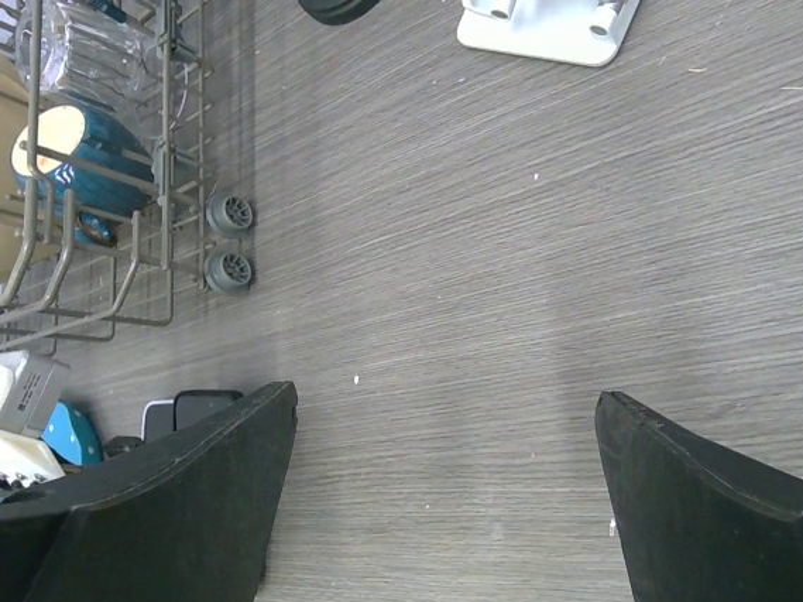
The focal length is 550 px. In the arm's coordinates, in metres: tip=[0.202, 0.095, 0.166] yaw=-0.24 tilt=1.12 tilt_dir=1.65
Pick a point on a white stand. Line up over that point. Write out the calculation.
White stand: at (572, 31)
Where the gripper would land: (615, 414)
Error right in the image ~ -0.011 m
Error up in the image ~ 0.209 m
Image right, in the arm's axes = (cos(yaw), sin(yaw)) = (cos(-0.24), sin(-0.24)) = (0.971, -0.238)
Image up, in the arm's axes = (-sin(yaw), cos(yaw)) = (0.238, 0.971)
Move = error right * image right + error up * image up = -0.011 * (0.971, -0.238) + 0.209 * (0.238, 0.971) = (0.039, 0.206) m
Target = tip + move = (0.202, 0.095) + (0.039, 0.206) = (0.241, 0.301) m
Distance to move = sqrt(0.039**2 + 0.206**2) = 0.210 m
Already lined up (within 0.02 m)? 0.210 >= 0.02, so no
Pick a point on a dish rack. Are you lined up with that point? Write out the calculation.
Dish rack: at (167, 239)
Where the gripper would land: (615, 414)
Error right in the image ~ -0.276 m
Error up in the image ~ 0.118 m
Image right, in the arm's axes = (cos(yaw), sin(yaw)) = (cos(-0.24), sin(-0.24)) = (0.971, -0.238)
Image up, in the arm's axes = (-sin(yaw), cos(yaw)) = (0.238, 0.971)
Move = error right * image right + error up * image up = -0.276 * (0.971, -0.238) + 0.118 * (0.238, 0.971) = (-0.240, 0.180) m
Target = tip + move = (0.202, 0.095) + (-0.240, 0.180) = (-0.038, 0.275) m
Distance to move = sqrt((-0.240)**2 + 0.180**2) = 0.300 m
Lined up (within 0.02 m)? 0.300 >= 0.02, so no
